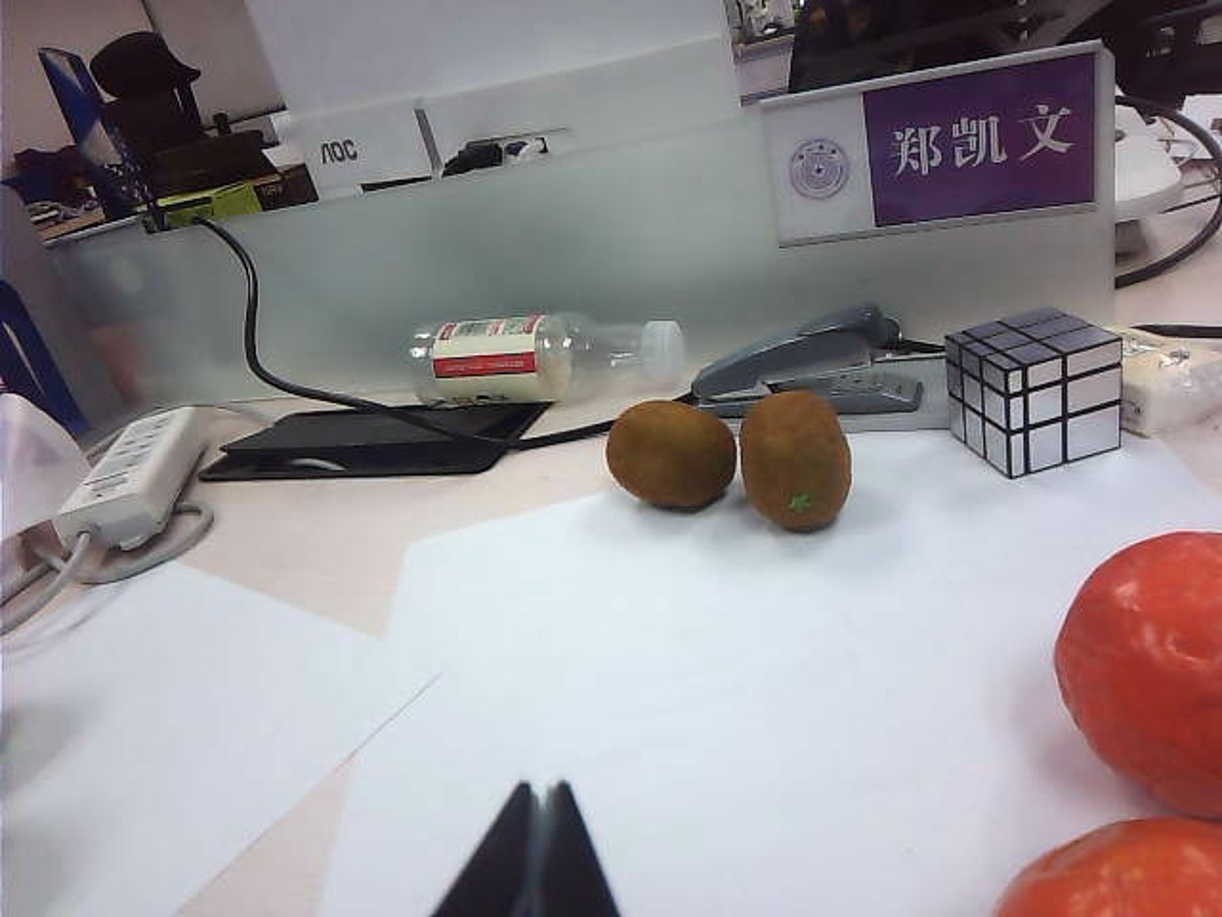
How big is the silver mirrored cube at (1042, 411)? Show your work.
Real span ≈ 7.9 cm
Opposite edges: (1018, 314), (1056, 466)
Span in the image = √((1056 - 1018)² + (466 - 314)²) = 157 px
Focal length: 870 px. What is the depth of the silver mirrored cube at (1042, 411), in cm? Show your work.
Depth = focal length · real span / span in the image = 870 · 7.9 / 157 = 43.8 cm
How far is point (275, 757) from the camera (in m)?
0.367
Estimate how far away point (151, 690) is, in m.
0.434
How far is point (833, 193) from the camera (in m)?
0.537
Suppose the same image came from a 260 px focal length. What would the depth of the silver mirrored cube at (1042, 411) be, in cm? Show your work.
Depth = focal length · real span / span in the image = 260 · 7.9 / 157 = 13.1 cm
